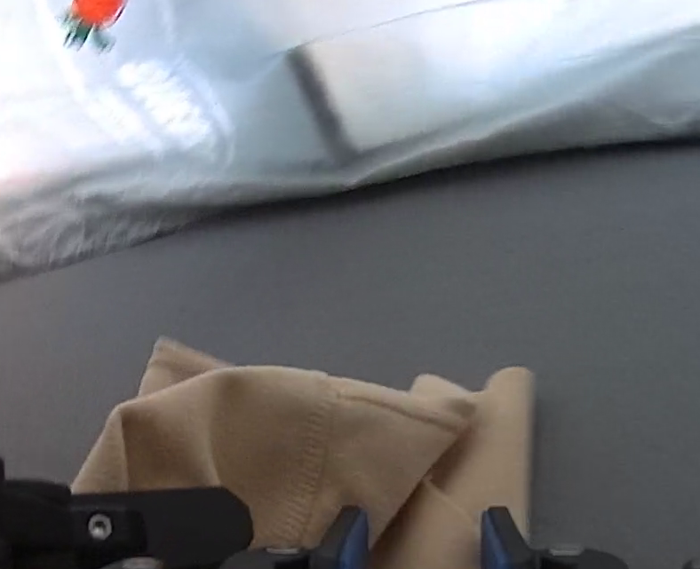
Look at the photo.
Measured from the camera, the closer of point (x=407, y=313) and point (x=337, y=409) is point (x=337, y=409).
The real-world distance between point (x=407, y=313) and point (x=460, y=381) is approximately 4.8 centimetres.
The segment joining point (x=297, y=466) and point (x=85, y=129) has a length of 33.7 centimetres.
